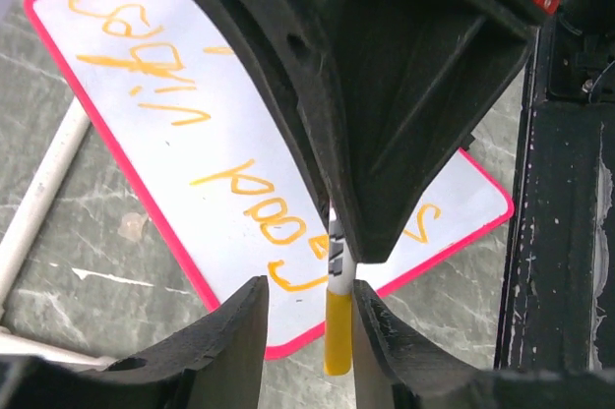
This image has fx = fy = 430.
How far is the board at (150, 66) in front of your fingers, counting only the direction they point (metres)? Leave out the unit.
0.225

Estimate the straight-line distance from the gripper tips to the yellow marker cap. Report lengths in metres. Leave out the unit.
0.012

With respect to the gripper, is the board located on the left or on the right?
left

